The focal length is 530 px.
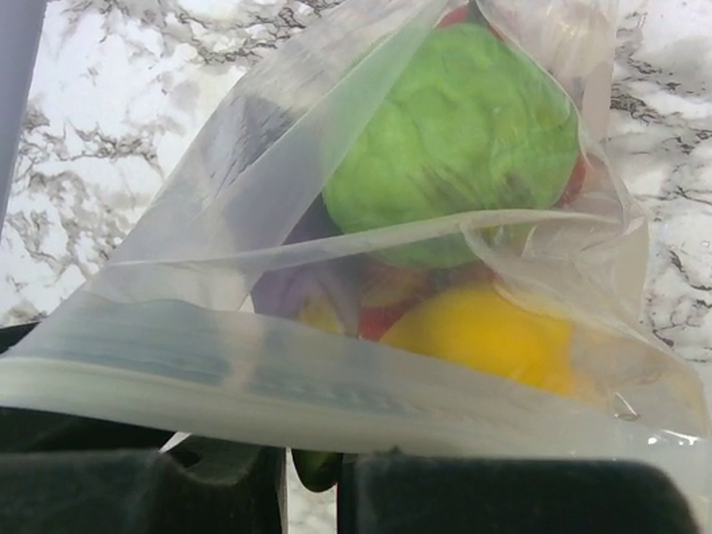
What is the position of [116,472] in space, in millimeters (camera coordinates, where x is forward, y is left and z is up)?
(35, 16, -14)

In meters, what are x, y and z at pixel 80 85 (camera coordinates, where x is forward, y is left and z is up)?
(0.442, 0.230, 0.151)

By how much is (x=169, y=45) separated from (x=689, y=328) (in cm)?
37.9

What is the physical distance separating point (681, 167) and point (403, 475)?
0.827ft

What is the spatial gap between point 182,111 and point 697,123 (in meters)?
0.316

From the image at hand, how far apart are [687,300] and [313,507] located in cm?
22.9

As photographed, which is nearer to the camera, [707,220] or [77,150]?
[707,220]

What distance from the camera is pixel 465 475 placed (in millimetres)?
32

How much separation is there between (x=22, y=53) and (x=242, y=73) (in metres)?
0.307

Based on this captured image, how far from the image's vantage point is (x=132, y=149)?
1.333ft

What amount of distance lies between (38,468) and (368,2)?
1.047 feet

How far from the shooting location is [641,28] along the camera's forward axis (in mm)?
245

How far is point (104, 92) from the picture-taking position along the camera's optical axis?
42.6 cm

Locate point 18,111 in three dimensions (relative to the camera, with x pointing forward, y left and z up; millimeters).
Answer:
(526, 337, 155)

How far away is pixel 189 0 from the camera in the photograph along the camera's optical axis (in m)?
0.386

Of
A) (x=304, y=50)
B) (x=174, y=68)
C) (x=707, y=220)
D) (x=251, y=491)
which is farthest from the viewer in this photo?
(x=174, y=68)

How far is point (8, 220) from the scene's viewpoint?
0.484 metres

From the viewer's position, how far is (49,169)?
45.7 centimetres

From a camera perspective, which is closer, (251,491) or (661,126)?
(251,491)

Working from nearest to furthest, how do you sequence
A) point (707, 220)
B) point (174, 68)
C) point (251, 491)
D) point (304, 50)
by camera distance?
point (251, 491), point (707, 220), point (304, 50), point (174, 68)

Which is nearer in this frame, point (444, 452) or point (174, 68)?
point (444, 452)

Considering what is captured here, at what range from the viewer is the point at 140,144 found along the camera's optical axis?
40.2 centimetres

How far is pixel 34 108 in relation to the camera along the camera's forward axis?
18.66 inches
